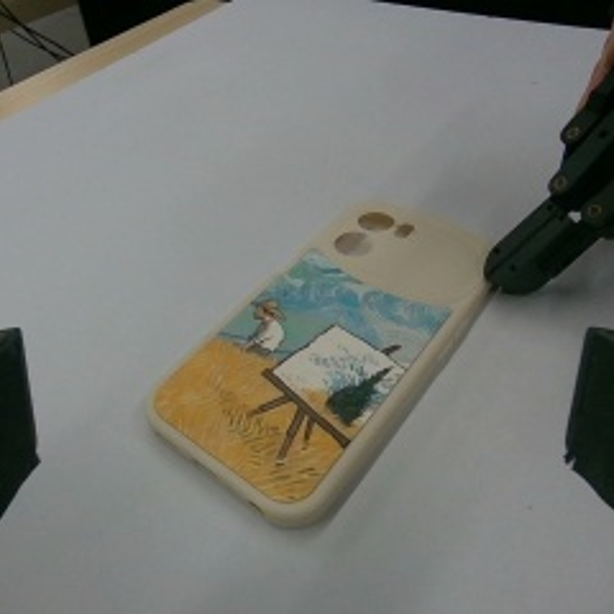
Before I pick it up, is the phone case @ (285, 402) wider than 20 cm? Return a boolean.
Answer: False
